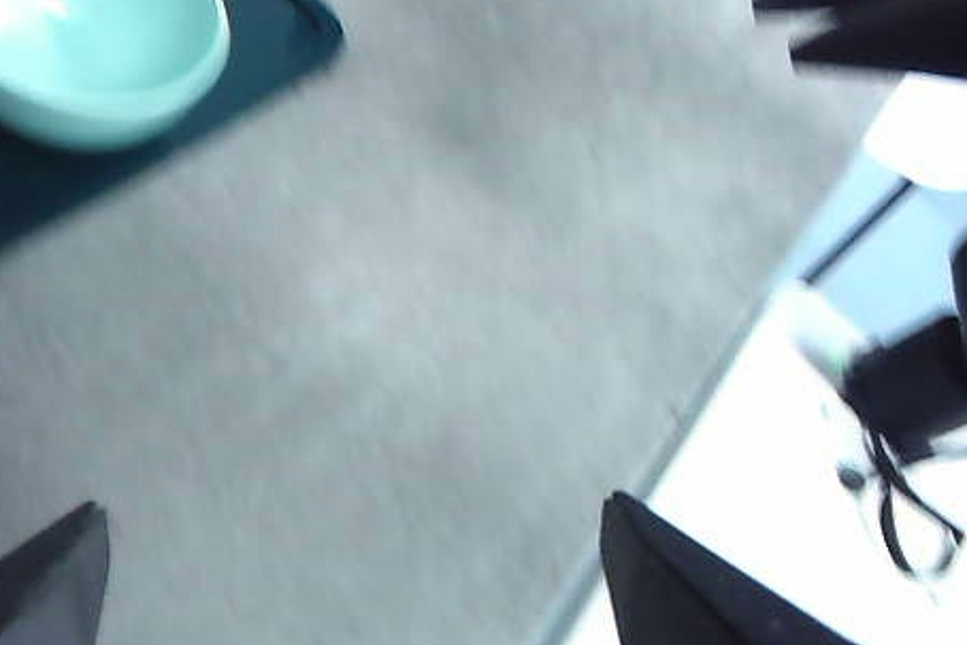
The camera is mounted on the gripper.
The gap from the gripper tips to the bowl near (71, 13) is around 37.4 centimeters.
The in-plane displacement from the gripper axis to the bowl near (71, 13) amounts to 13.1 centimeters to the left and 3.6 centimeters up.
